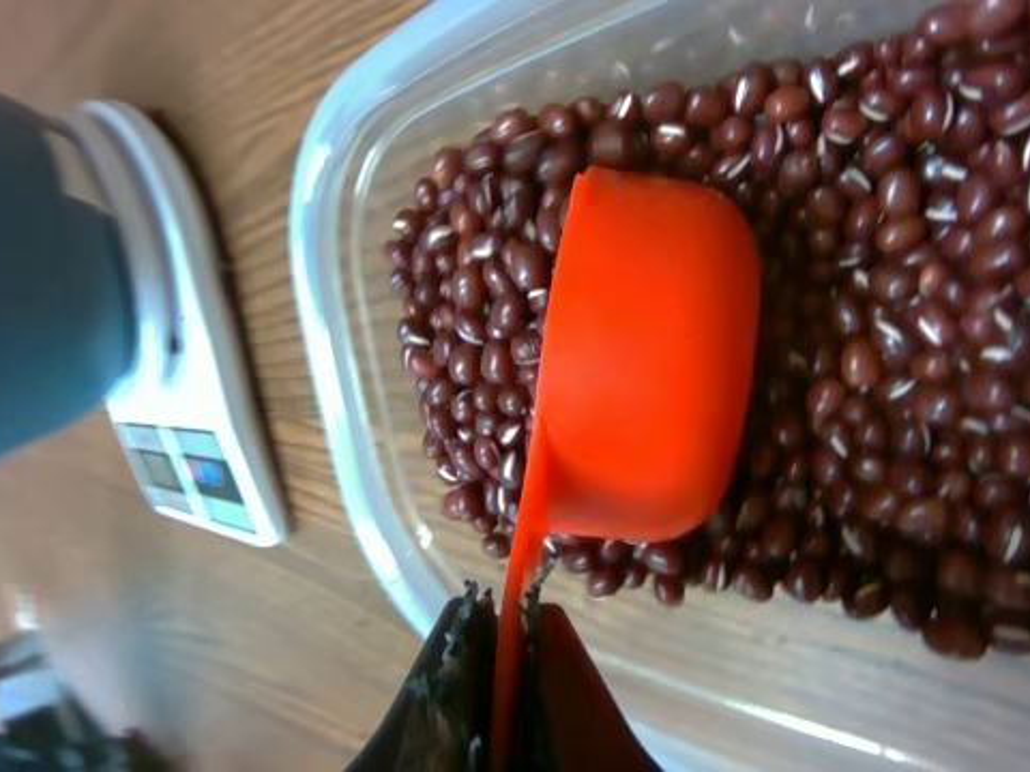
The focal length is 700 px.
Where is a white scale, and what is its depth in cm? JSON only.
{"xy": [179, 404], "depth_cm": 33.3}
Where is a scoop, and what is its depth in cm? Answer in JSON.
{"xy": [651, 322], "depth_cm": 9.6}
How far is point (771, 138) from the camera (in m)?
0.10
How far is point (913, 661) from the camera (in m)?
0.15
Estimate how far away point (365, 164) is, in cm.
12.4
